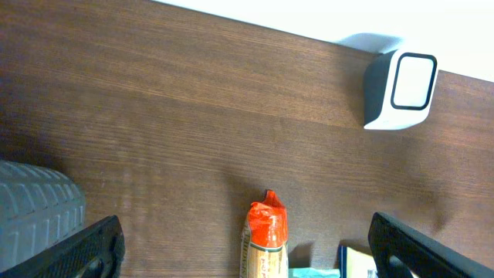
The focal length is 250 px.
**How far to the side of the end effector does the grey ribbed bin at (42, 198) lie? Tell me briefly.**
It comes to 191 mm left.

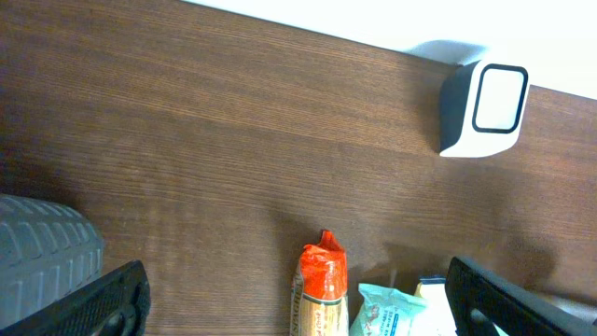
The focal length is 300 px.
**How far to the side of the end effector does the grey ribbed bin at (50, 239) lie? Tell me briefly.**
It comes to 192 mm left.

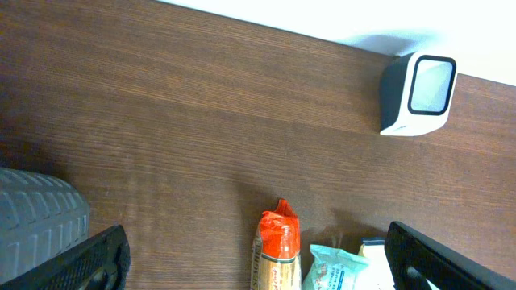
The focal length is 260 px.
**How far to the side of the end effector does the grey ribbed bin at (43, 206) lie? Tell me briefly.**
It comes to 192 mm left.

